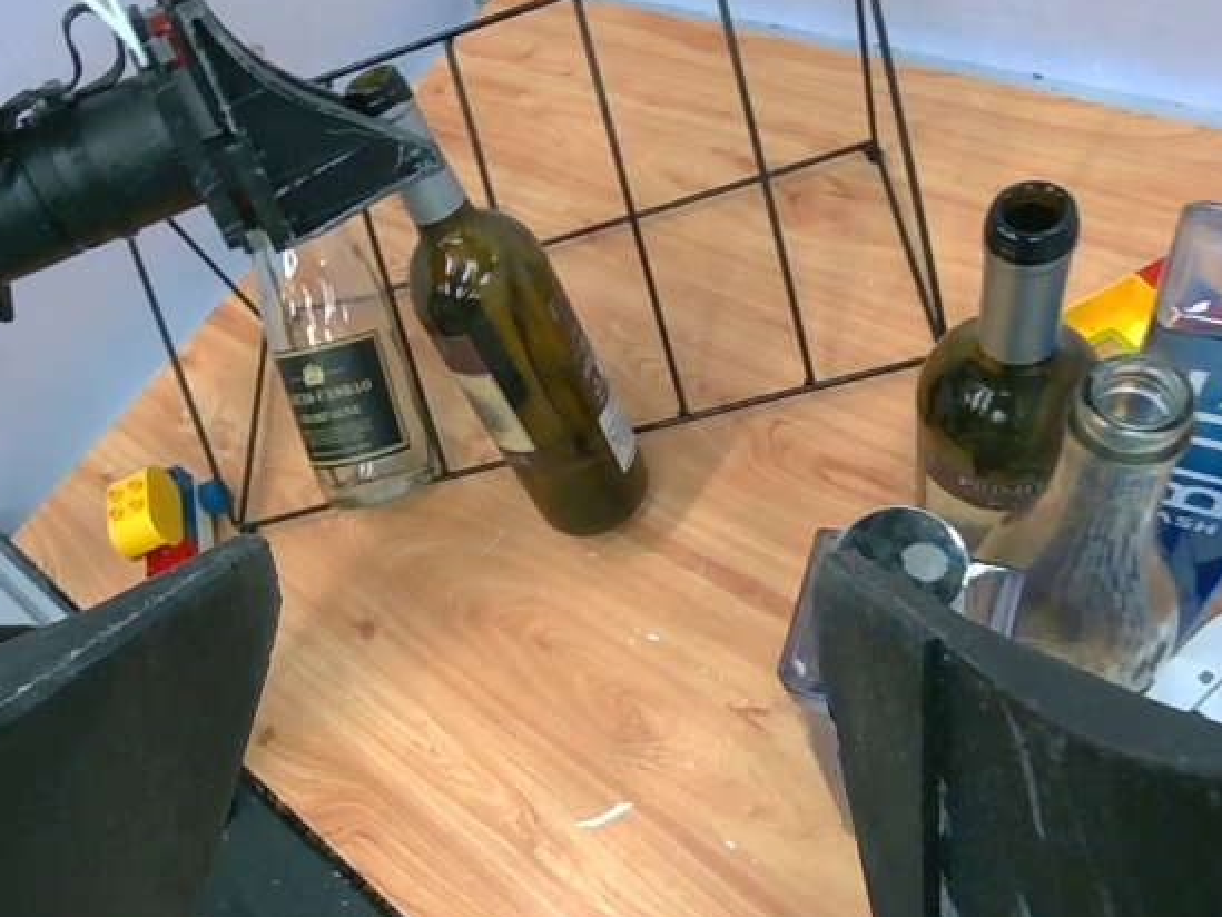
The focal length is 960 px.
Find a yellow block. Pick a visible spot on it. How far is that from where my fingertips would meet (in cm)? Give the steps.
Where the fingertips would meet: pixel (539, 560), depth ≈ 14.9 cm
Yellow block: pixel (145, 499), depth ≈ 64.7 cm
Ahead = object depth − fingertip depth = 64.7 − 14.9 = 49.8 cm
Right of the fingertips ≈ -28.8 cm
Down from the fingertips ≈ 2.0 cm
Total distance = √(ahead² + right² + down²) = √(49.8² + (-28.8)² + 2.0²) = 57.6 cm
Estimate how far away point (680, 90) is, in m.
0.815
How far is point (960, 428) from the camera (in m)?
0.387
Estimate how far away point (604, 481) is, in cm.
56.2
